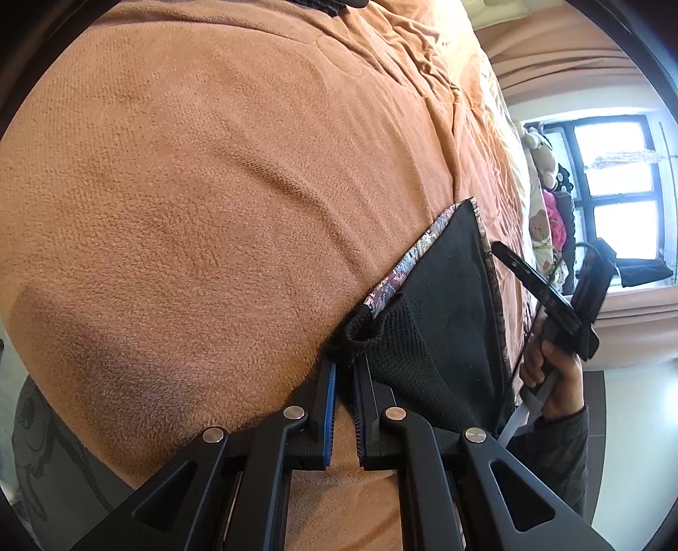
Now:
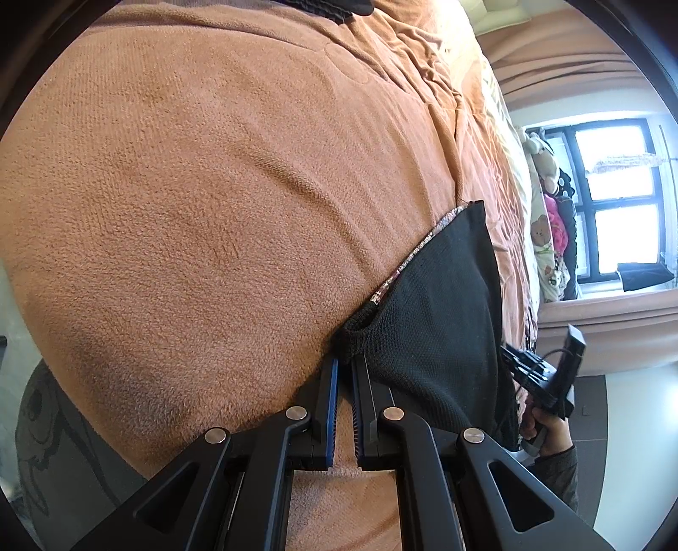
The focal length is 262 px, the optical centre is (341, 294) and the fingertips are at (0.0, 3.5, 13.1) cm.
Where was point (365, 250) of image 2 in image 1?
[356, 251]
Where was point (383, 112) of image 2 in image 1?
[377, 105]
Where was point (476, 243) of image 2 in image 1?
[473, 241]
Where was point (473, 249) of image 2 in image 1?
[470, 247]
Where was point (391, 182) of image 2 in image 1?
[386, 178]
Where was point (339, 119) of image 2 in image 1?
[330, 113]
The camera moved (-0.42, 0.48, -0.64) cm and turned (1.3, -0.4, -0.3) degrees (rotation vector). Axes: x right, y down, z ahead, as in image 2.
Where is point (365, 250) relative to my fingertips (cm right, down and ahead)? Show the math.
In image 1: (356, 251)
Lens distortion: small
With the camera's turn undone = (356, 251) rotated by (-1.3, 0.4, 0.3) degrees = (358, 257)
Shift in x = 358 − 365 = -7 px, too small to triangulate
Depth by eye ≈ 14.0 cm
Right of the camera = (x − centre x) × depth / focal length = (365 − 341) × 14.0 / 262 = 1.3 cm
Down from the camera = (y − centre y) × depth / focal length = (250 − 294) × 14.0 / 262 = -2.4 cm
From the fingertips = (right, down, depth) − fingertips = (1.3, -2.4, 14.0) − (0.0, 3.5, 13.1) = (1.3, -5.9, 0.9) cm
Is that point where the fingertips would close? no
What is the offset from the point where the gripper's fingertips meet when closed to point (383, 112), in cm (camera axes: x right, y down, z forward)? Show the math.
In image 1: (377, 105)
Lens distortion: too large to triangulate
Depth by eye ≈ 18.7 cm
Right of the camera ≈ 3.7 cm
Down from the camera ≈ -15.9 cm
From the fingertips = (right, down, depth) − fingertips = (3.7, -15.9, 18.7) − (0.0, 3.5, 13.1) = (3.7, -19.4, 5.6) cm
Is that point where the fingertips would close? no
